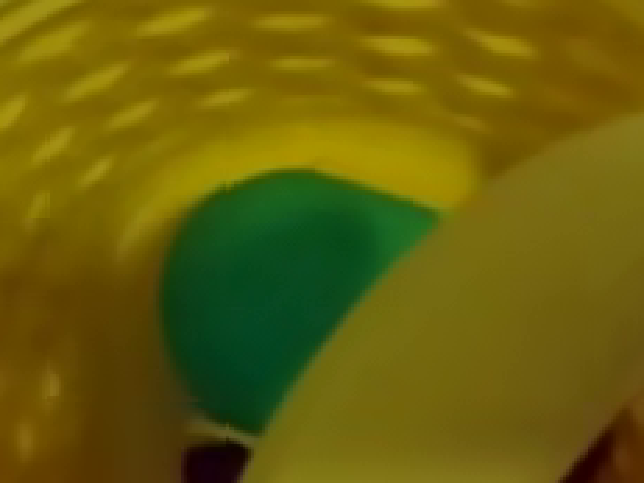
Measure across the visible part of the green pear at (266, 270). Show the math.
Physical span ≈ 6.4 cm
Edges: (178, 376), (343, 179)
Span in pixels = √((343 - 178)² + (376 - 179)²) = 257 px
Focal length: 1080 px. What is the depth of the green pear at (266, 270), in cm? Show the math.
Distance = focal length · physical span / span in pixels = 1080 · 6.4 / 257 = 26.9 cm
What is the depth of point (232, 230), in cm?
25.9
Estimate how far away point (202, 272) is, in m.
0.26
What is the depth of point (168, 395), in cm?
29.0
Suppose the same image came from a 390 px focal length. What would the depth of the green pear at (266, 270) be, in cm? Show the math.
Distance = focal length · physical span / span in pixels = 390 · 6.4 / 257 = 9.7 cm
